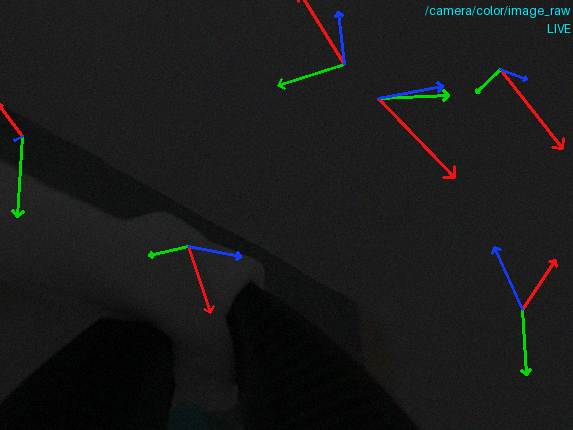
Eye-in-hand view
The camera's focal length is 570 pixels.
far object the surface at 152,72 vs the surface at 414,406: the surface at 414,406
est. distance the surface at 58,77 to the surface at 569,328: 57 centimetres
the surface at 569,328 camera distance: 61 centimetres
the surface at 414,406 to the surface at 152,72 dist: 50 centimetres
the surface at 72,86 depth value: 54 centimetres
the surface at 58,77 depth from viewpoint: 54 centimetres
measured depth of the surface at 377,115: 58 centimetres
